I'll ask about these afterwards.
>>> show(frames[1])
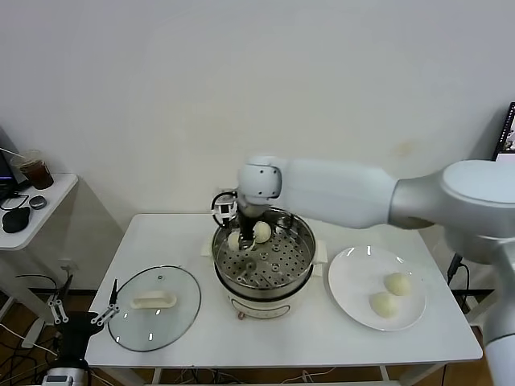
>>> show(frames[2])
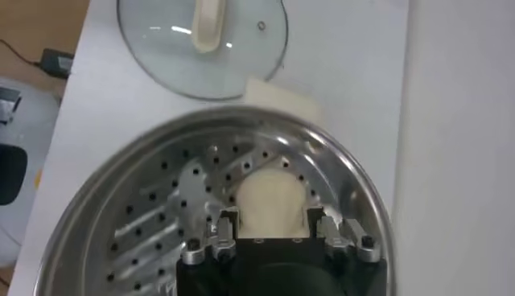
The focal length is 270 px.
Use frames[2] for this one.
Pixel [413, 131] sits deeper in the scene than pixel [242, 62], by 7.0 centimetres.
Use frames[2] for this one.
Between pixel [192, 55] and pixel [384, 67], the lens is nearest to pixel [192, 55].
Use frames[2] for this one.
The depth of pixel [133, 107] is 41.1 centimetres.
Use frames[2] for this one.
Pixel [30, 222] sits 36.1 centimetres from the camera.
